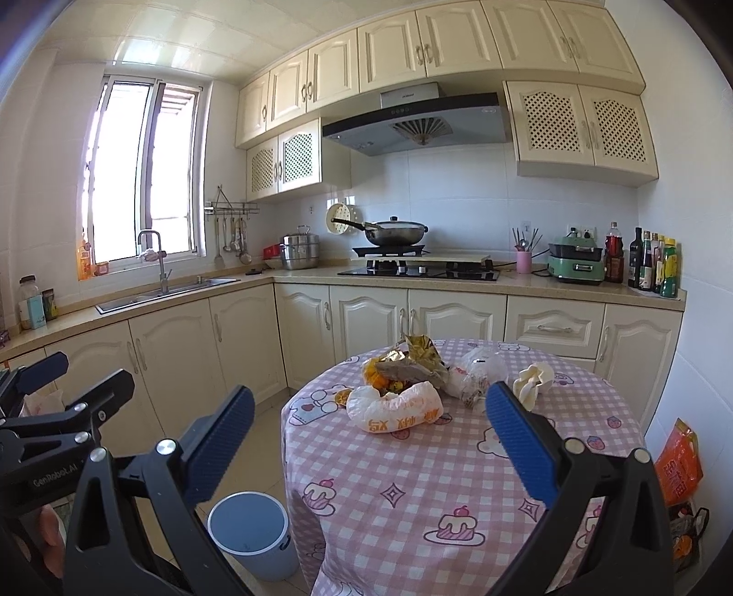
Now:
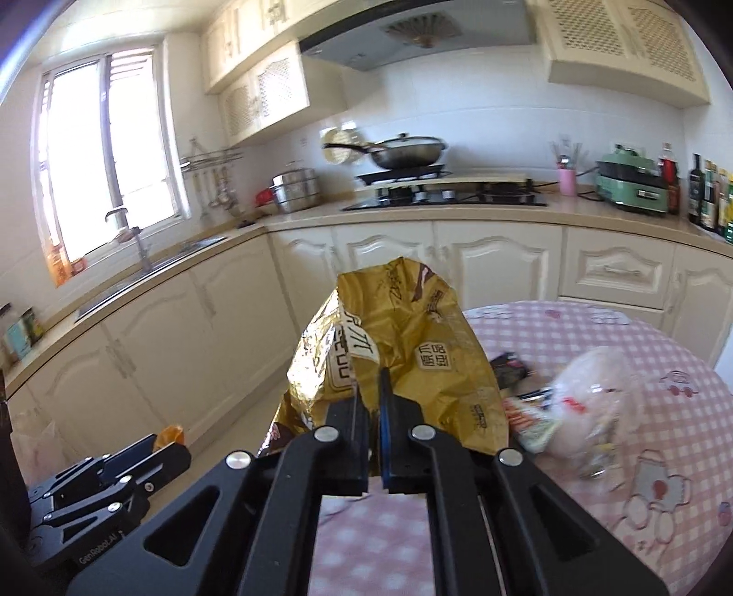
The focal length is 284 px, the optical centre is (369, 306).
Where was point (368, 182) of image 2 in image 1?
[360, 254]
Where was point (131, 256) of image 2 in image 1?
[152, 275]
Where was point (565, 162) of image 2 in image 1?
[523, 245]
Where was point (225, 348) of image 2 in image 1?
[224, 371]
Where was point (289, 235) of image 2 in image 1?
[291, 288]
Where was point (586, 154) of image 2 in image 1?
[540, 238]
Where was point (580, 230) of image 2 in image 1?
[519, 298]
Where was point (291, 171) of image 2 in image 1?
[298, 234]
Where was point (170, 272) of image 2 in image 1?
[190, 297]
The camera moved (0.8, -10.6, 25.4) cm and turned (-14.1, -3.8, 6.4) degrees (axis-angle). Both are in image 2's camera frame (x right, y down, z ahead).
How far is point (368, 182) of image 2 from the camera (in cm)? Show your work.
In image 1: (360, 254)
Lens distortion: too large to triangulate
Depth by eye ~ 106.3 cm
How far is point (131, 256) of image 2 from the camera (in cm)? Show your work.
In image 1: (152, 275)
Lens distortion: too large to triangulate
Depth by eye ~ 108.7 cm
